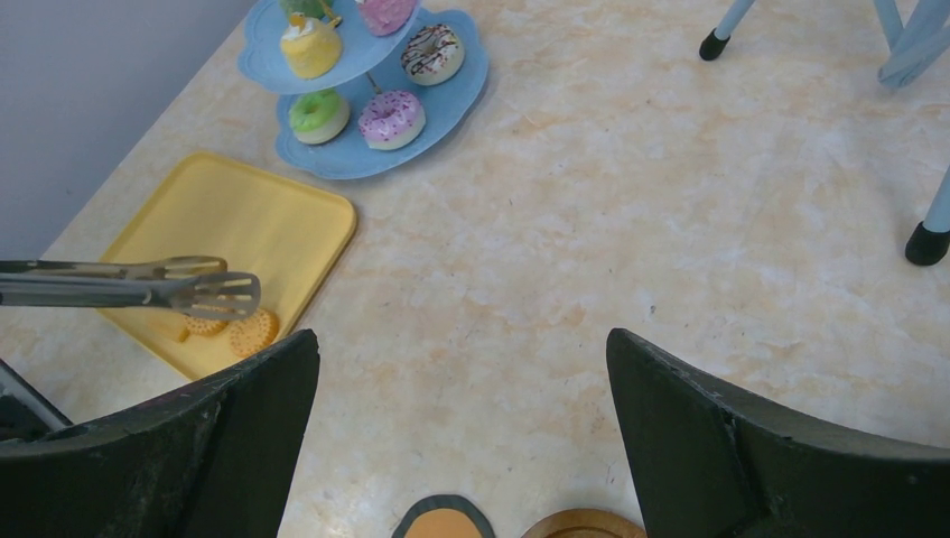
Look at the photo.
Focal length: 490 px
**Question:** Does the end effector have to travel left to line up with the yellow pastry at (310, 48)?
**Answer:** Yep.

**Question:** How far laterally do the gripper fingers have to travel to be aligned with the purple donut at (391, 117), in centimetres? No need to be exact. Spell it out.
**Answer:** Left eight centimetres.

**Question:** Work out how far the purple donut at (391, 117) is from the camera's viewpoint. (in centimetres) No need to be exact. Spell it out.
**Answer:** Forty-nine centimetres.

